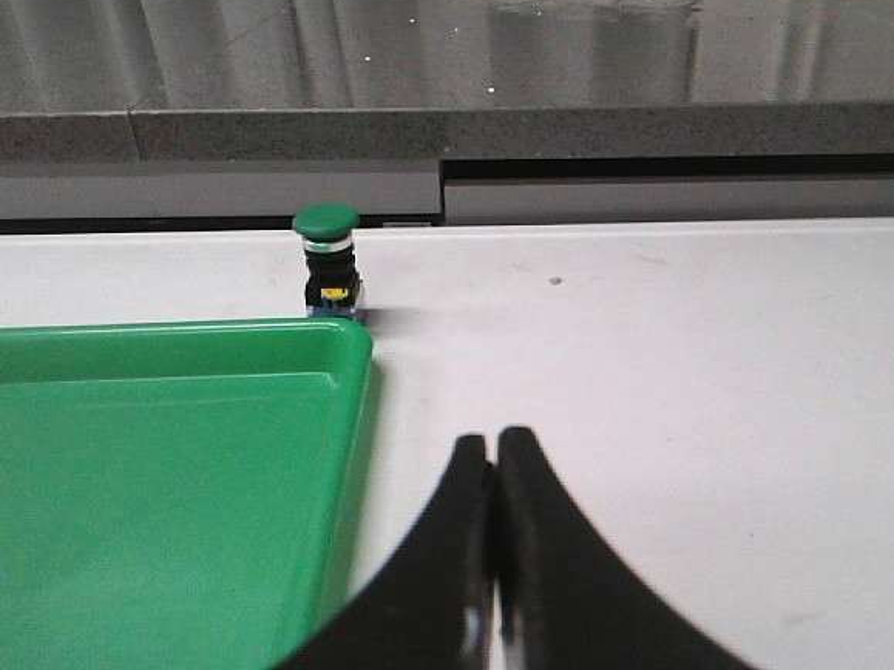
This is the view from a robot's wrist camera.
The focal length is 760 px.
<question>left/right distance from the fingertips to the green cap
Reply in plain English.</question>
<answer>About 10.1 cm to the left.</answer>
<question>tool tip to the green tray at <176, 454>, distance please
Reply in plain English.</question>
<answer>The fingertips are 30.3 cm from the green tray.</answer>
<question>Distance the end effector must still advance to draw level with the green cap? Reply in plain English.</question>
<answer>Close to 31.5 cm.</answer>
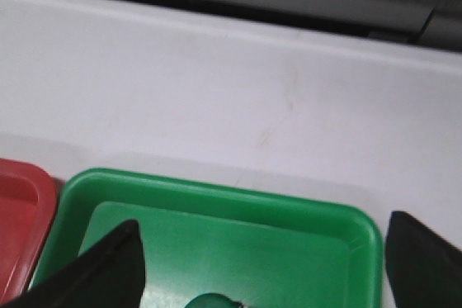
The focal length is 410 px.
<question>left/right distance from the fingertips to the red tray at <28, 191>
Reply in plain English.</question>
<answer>About 18.7 cm to the left.</answer>
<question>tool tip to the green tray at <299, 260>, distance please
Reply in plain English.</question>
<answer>The fingertips are 21.2 cm from the green tray at <299, 260>.</answer>
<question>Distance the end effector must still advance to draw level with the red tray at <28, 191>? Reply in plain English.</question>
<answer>Close to 18.6 cm.</answer>
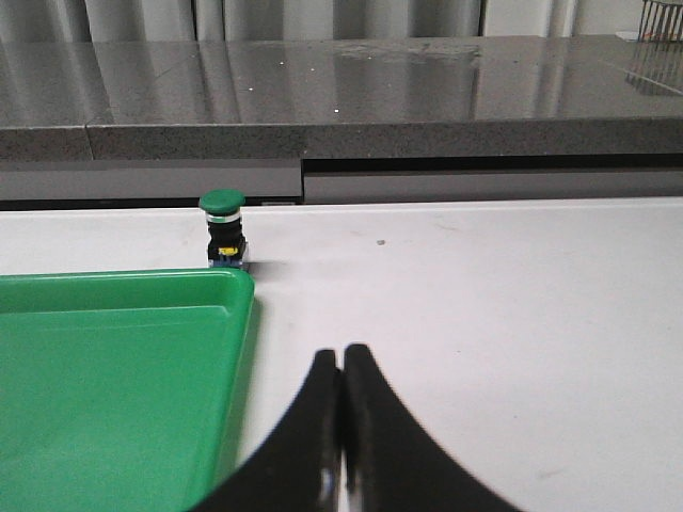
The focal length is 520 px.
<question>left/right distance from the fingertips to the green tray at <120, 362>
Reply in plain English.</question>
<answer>About 15.8 cm to the left.</answer>
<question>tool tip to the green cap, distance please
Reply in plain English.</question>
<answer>The fingertips are 33.7 cm from the green cap.</answer>
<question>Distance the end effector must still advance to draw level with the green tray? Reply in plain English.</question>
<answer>Close to 22.1 cm.</answer>
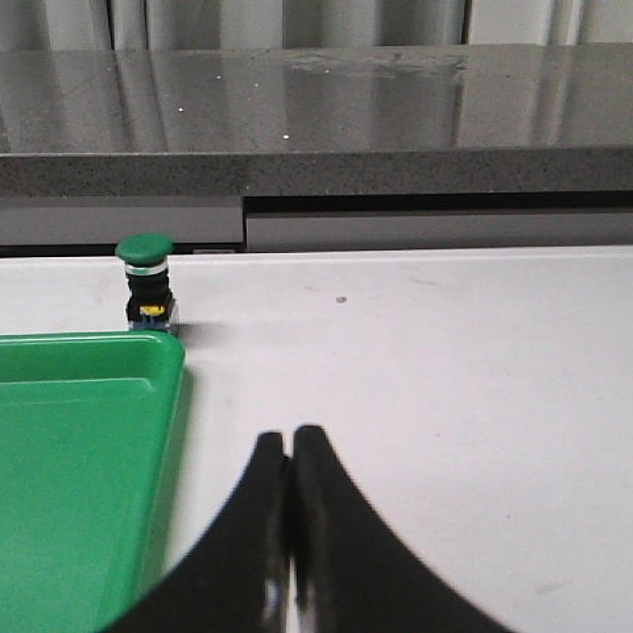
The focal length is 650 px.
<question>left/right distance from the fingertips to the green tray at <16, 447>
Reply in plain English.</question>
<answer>About 15.8 cm to the left.</answer>
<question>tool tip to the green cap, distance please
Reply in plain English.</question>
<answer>The fingertips are 33.5 cm from the green cap.</answer>
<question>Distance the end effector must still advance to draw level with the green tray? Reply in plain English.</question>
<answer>Close to 22.0 cm.</answer>
